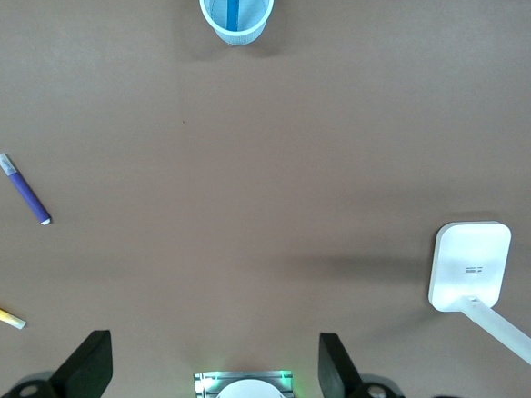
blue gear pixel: no blue gear in this image
gripper-frame offset to the blue marker at [234, 8]: 0.1 in right, then 11.5 in up, then 13.0 in forward
wrist-cam end effector alignment to the blue cup at [258, 26]: 1.3 in right, then 10.1 in up
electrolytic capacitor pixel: no electrolytic capacitor in view
